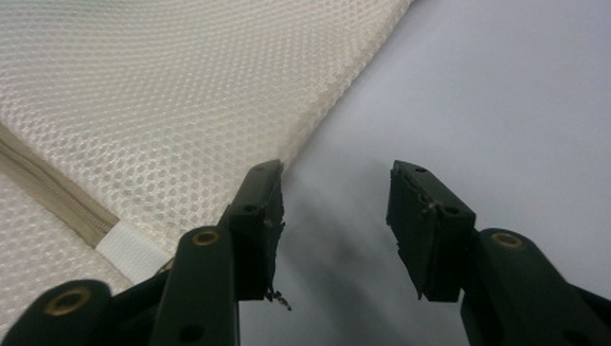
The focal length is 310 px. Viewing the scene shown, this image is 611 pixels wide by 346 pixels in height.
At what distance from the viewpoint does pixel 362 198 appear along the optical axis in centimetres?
12.5

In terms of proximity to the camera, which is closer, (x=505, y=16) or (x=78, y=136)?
(x=78, y=136)

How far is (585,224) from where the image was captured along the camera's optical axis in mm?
119

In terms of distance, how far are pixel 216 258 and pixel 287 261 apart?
2.20 inches

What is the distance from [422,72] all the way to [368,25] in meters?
0.037

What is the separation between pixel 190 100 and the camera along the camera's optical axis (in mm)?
144

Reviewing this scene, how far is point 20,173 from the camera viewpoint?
13.1cm

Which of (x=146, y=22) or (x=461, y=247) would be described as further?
(x=146, y=22)

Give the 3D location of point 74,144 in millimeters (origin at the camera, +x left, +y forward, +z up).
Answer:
(97, 131, 12)

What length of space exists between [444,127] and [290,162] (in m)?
0.071

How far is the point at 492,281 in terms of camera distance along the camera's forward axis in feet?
0.195

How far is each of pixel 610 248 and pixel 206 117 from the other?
6.52 inches

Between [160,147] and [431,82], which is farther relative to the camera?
[431,82]

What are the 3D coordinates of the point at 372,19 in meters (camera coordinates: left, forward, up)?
(-0.035, 0.159, 0.078)

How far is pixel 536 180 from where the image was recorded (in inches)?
5.01

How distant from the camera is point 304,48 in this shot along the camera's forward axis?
0.156 meters

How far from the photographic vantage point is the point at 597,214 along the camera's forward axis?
0.120 metres

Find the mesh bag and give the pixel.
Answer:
(164, 108)
